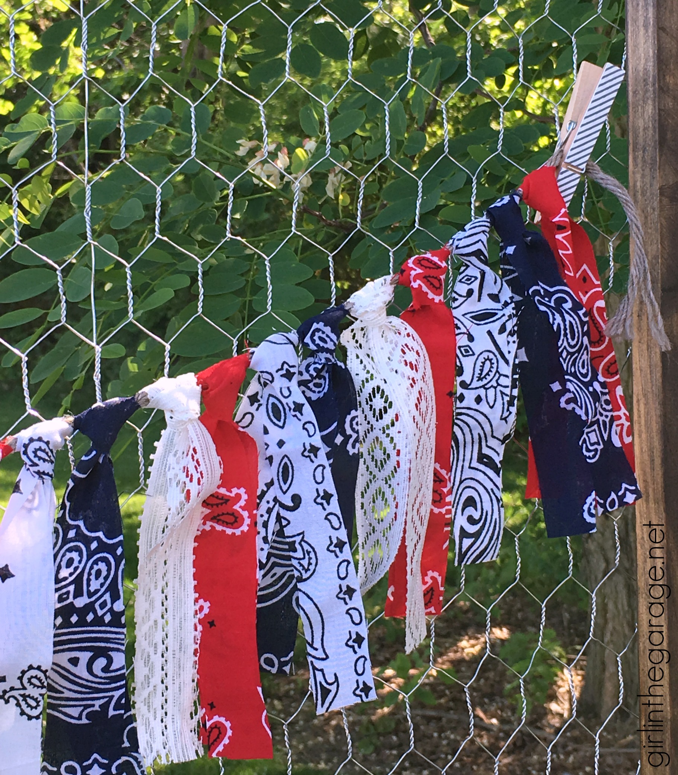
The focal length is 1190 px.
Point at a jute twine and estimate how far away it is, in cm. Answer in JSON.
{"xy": [636, 264], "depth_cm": 64.6}
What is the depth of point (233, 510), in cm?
51.2
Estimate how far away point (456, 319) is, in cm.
56.9
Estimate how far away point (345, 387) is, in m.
0.550
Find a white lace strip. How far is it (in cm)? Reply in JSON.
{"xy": [171, 576], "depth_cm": 50.9}
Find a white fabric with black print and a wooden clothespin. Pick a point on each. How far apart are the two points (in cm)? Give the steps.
White fabric with black print: pixel (307, 527), depth ≈ 52.6 cm
Wooden clothespin: pixel (586, 121), depth ≈ 61.2 cm
Difference across the image ≈ 24.4 cm
Depth difference = 61.2 - 52.6 = 8.6 cm
Straight-line distance = √(difference across the image² + depth difference²) = √(24.4² + 8.6²) = 25.9 cm
